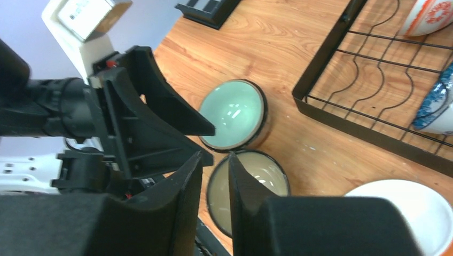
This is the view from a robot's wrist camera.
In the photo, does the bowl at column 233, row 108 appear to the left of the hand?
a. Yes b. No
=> b
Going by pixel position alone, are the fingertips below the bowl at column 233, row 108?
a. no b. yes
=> b
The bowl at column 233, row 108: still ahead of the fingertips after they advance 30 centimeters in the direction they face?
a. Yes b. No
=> b
